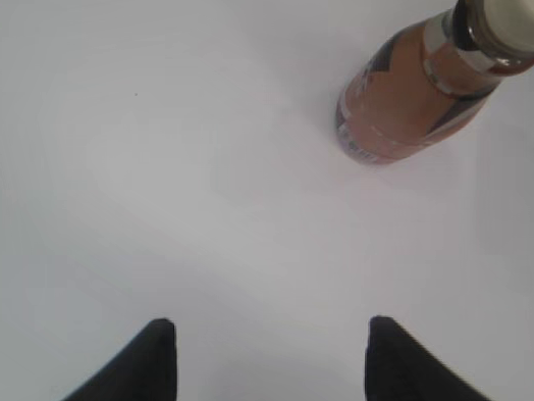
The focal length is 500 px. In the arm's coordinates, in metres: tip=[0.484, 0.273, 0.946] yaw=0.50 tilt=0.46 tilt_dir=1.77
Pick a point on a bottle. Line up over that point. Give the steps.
Bottle: pixel (431, 78)
Where the gripper would land: (225, 297)
Error right in the image ≈ 0.077 m
Error up in the image ≈ 0.097 m
Image right, in the arm's axes = (cos(yaw), sin(yaw)) = (cos(0.50), sin(0.50)) = (0.878, 0.479)
Image up, in the arm's axes = (-sin(yaw), cos(yaw)) = (-0.479, 0.878)
Move = error right × image right + error up × image up = 0.077 × (0.878, 0.479) + 0.097 × (-0.479, 0.878) = (0.021, 0.122) m
Goal = tip + move = (0.484, 0.273) + (0.021, 0.122) = (0.505, 0.395) m
Distance to move = √(0.021² + 0.122²) = 0.124 m
Lined up already (within 0.02 m)? 0.124 ≥ 0.02, so no
